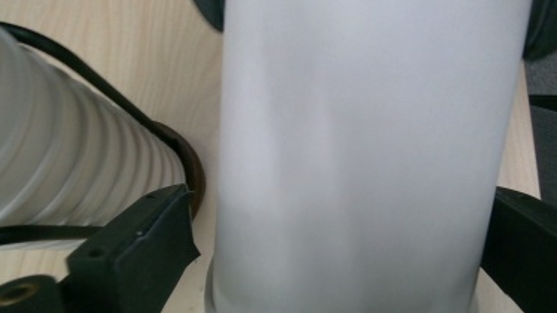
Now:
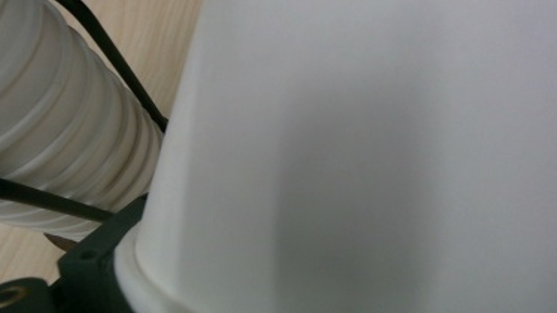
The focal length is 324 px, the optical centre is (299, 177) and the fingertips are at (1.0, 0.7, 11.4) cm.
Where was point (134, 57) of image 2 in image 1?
[126, 64]
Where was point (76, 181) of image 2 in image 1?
[92, 209]
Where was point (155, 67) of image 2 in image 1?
[147, 73]
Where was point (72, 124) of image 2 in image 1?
[78, 164]
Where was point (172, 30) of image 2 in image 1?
[157, 30]
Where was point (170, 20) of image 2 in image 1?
[154, 20]
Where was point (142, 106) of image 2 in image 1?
[139, 123]
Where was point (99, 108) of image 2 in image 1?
[98, 141]
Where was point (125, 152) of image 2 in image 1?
[130, 174]
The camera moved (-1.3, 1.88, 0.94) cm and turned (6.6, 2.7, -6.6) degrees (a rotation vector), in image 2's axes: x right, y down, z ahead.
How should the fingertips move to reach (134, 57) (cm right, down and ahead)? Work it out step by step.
Same point in image 1: (126, 64)
Lens distortion: small
Without the rotation = (126, 64) rotated by (-6.6, -2.7, 6.6) degrees = (125, 83)
Parallax in y = 83 - 57 = 26 px
Pixels from centre = 83 - 177 = -94 px
Depth = (focal length × move down - pixels from centre × move ahead) / parallax = (324 × 1.88 - (-94) × 0.94) / 26 = (609.12 - (-88.36)) / 26 = 697.48 / 26 = 26.8 cm
Right of the camera ≈ -13.8 cm
Down from the camera ≈ -10.0 cm
Offset = (right, down, depth) - fingertips = (-13.8, -10.0, 26.8) - (1.0, 0.7, 11.4) = (-14.8, -10.7, 15.4) cm
Between the fingers? no
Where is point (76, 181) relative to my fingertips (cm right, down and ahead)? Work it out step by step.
Same point in image 1: (92, 209)
Lens distortion: small
Without the rotation = (92, 209) rotated by (-6.6, -2.7, 6.6) degrees = (62, 223)
Parallax in y = 223 - 181 = 42 px
Pixels from centre = 223 - 177 = 46 px
Depth = (focal length × move down - pixels from centre × move ahead) / parallax = (324 × 1.88 - 46 × 0.94) / 42 = (609.12 - 43.24) / 42 = 565.88 / 42 = 13.5 cm
Right of the camera = (x - centre x) × depth / focal length = (76 - 299) × 13.5 / 324 = -9.3 cm
Down from the camera = (y - centre y) × depth / focal length = (181 - 177) × 13.5 / 324 = 0.2 cm
Offset = (right, down, depth) - fingertips = (-9.3, 0.2, 13.5) - (1.0, 0.7, 11.4) = (-10.3, -0.5, 2.1) cm
Between the fingers? no
